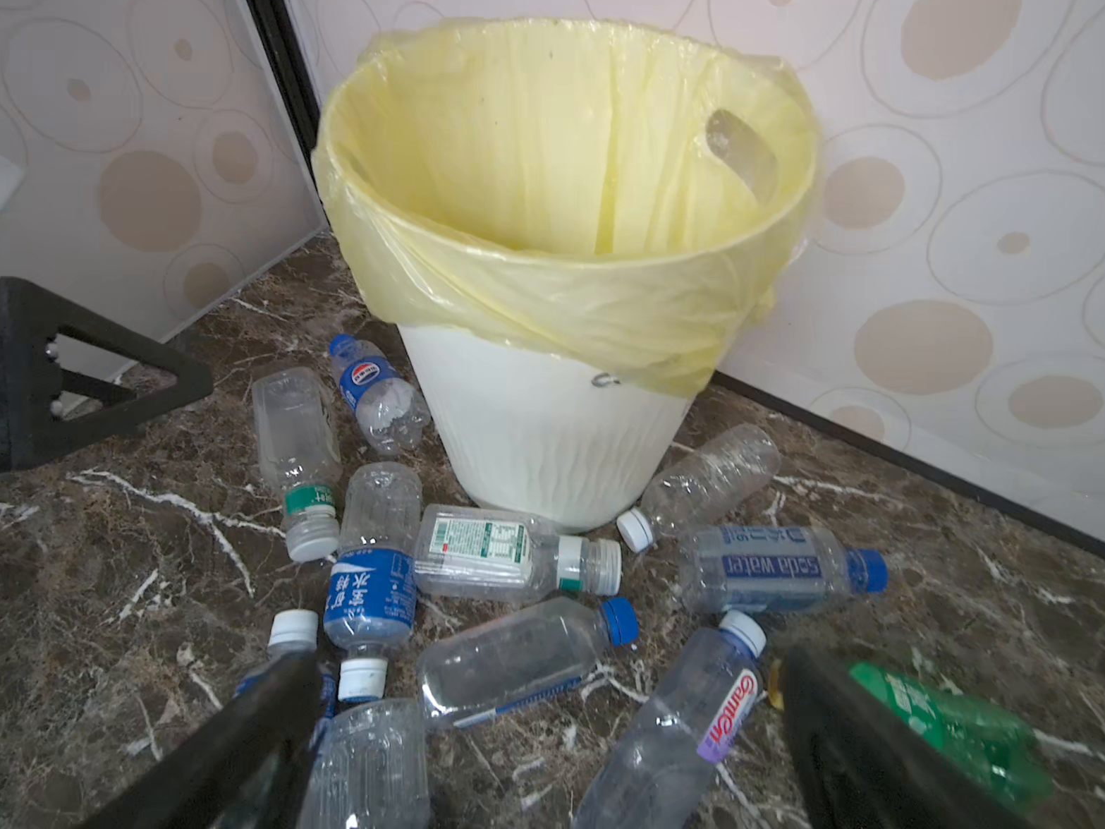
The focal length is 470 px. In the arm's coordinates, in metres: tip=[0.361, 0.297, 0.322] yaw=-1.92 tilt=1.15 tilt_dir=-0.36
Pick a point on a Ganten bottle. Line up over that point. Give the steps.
Ganten bottle: at (673, 722)
Going straight down, the gripper lands at: (538, 770)
Offset right in the picture ≈ 0.089 m
Offset up in the picture ≈ 0.021 m
Picture right, in the arm's axes = (cos(yaw), sin(yaw)) = (cos(-1.92), sin(-1.92)) = (-0.342, -0.940)
Picture up, in the arm's axes = (-sin(yaw), cos(yaw)) = (0.940, -0.342)
Move = offset right * picture right + offset up * picture up = 0.089 * (-0.342, -0.940) + 0.021 * (0.940, -0.342) = (-0.011, -0.091) m
Target = tip + move = (0.361, 0.297) + (-0.011, -0.091) = (0.350, 0.206) m
Length of the move = sqrt((-0.011)^2 + (-0.091)^2) = 0.092 m
Lined up before the move (within 0.02 m)? 0.092 >= 0.02, so no
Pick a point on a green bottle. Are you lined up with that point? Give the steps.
Green bottle: at (943, 722)
Going straight down, the gripper lands at: (538, 770)
Offset right in the picture ≈ 0.262 m
Offset up in the picture ≈ 0.018 m
Picture right, in the arm's axes = (cos(yaw), sin(yaw)) = (cos(-1.92), sin(-1.92)) = (-0.342, -0.940)
Picture up, in the arm's axes = (-sin(yaw), cos(yaw)) = (0.940, -0.342)
Move = offset right * picture right + offset up * picture up = 0.262 * (-0.342, -0.940) + 0.018 * (0.940, -0.342) = (-0.073, -0.252) m
Target = tip + move = (0.361, 0.297) + (-0.073, -0.252) = (0.288, 0.045) m
Length of the move = sqrt((-0.073)^2 + (-0.252)^2) = 0.262 m
Lined up (within 0.02 m)? 0.262 >= 0.02, so no
